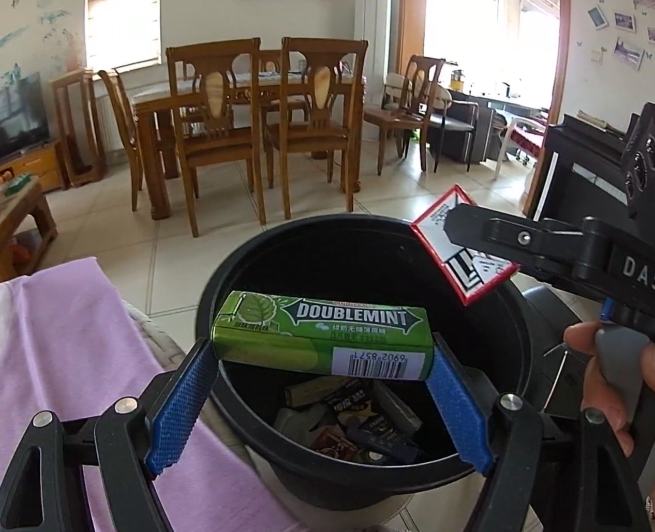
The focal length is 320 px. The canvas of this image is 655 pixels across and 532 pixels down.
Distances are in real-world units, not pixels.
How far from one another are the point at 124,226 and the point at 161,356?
80.02 inches

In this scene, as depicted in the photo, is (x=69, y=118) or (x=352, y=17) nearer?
(x=69, y=118)

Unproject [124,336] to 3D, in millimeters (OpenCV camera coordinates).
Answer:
(-151, 54, 200)

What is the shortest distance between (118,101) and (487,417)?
222.3cm

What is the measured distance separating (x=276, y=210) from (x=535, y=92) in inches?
157.66

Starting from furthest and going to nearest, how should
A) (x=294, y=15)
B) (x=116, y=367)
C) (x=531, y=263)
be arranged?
(x=294, y=15)
(x=116, y=367)
(x=531, y=263)

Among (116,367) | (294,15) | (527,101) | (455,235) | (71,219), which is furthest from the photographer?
(527,101)

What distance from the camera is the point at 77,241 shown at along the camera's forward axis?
1.624 meters

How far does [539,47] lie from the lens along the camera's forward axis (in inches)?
111.87

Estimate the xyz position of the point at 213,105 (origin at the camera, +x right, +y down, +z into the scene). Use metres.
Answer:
(-0.555, -0.783, 1.353)

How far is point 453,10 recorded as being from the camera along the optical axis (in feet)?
9.517

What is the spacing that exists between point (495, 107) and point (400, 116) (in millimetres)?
1426

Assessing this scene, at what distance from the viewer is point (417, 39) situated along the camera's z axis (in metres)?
3.011

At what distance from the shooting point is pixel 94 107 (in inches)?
87.36

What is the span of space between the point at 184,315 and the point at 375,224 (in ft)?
3.738

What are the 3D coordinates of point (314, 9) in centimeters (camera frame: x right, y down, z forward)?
(-11.9, -287.4, 272.9)

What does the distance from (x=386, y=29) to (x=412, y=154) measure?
1496 mm

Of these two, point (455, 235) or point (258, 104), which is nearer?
point (455, 235)

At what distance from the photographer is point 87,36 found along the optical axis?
1.933 meters

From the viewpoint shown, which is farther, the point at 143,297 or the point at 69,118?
the point at 69,118

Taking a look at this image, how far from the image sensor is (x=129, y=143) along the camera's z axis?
164.9cm

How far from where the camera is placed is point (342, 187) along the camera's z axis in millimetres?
2250

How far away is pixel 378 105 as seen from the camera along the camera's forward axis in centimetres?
312.5
